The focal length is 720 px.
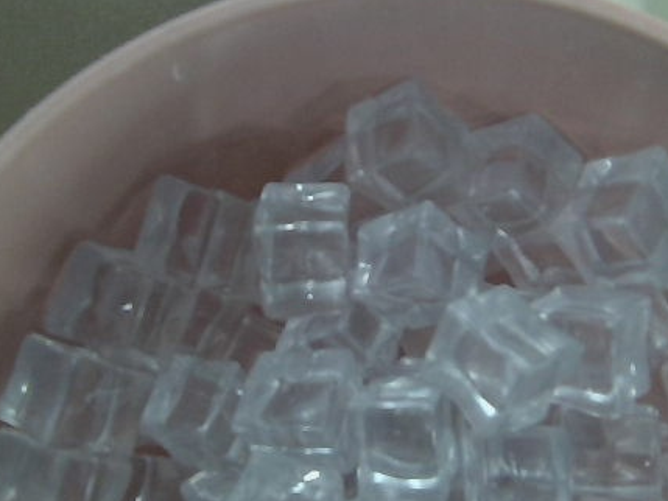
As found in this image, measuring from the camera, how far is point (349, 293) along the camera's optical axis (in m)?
0.162

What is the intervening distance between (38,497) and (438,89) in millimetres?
120

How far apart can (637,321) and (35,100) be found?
0.583 ft

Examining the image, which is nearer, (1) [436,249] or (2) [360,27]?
(2) [360,27]

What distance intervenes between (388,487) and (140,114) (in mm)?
92

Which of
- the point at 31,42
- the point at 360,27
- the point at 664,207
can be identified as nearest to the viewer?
the point at 360,27

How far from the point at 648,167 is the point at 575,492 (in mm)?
73

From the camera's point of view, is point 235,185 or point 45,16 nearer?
point 235,185

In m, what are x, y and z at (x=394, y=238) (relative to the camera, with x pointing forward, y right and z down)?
(0.161, 0.014, -0.003)

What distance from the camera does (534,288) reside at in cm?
16.4

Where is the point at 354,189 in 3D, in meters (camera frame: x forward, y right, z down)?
(0.162, 0.005, -0.014)

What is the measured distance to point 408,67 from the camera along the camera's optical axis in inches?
5.78

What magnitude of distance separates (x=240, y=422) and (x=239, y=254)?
0.126 ft

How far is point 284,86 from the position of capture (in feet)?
0.480

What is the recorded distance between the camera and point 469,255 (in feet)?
0.532

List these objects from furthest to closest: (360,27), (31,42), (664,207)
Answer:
(31,42)
(664,207)
(360,27)

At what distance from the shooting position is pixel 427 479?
0.506 ft

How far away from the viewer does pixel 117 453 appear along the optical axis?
157 millimetres

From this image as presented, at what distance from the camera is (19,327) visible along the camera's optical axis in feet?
0.500

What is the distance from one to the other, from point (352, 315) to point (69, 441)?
0.219 feet

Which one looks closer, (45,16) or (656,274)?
(656,274)

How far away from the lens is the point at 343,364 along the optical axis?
0.163 m

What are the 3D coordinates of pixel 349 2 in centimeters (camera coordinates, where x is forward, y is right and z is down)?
(12.2, 0.3, -4.1)
